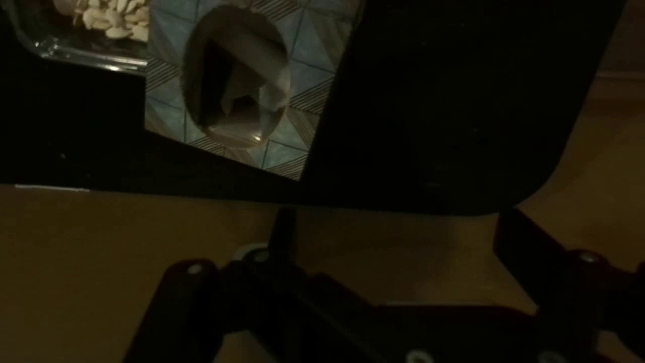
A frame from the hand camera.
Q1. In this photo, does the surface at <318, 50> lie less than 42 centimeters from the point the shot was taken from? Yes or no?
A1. Yes.

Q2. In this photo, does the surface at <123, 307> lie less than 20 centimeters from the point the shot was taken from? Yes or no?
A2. No.

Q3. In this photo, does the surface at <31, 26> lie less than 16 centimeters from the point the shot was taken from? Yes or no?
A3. No.

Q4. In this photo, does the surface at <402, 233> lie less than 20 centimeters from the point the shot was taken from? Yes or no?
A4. No.

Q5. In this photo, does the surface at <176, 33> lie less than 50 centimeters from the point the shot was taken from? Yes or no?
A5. Yes.

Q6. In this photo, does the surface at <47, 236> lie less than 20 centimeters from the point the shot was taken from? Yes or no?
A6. No.

